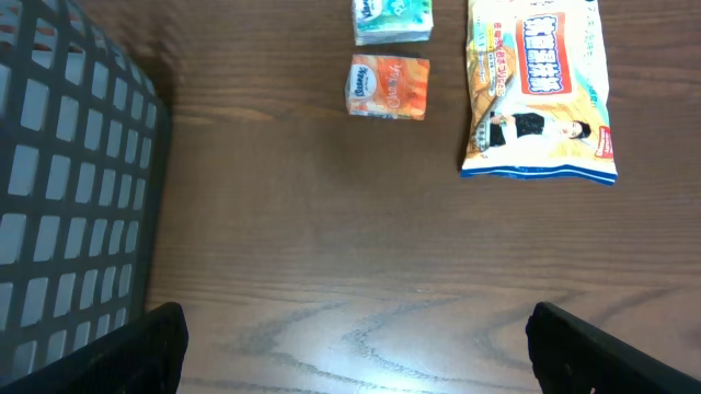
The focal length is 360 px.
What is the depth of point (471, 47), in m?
0.338
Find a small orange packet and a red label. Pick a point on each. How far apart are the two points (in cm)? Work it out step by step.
Small orange packet: at (388, 78), depth ≈ 32.8 cm
Red label: at (546, 78), depth ≈ 31.1 cm
Difference in the image plane ≈ 13.8 cm
Depth difference = 32.8 - 31.1 = 1.7 cm
Distance = sqrt(difference in the image plane^2 + depth difference^2) = sqrt(13.8^2 + 1.7^2) = 13.9 cm
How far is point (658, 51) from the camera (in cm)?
34.6
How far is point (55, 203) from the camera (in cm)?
20.8
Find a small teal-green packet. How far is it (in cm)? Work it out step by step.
Location: (390, 21)
Opposite edges: (353, 23), (431, 19)
Apparent size = sqrt((431 - 353)^2 + (23 - 19)^2) = 78 px
Physical size ≈ 7.3 cm
Distance = focal length * physical size / apparent size = 360 * 7.3 / 78 = 33.7 cm
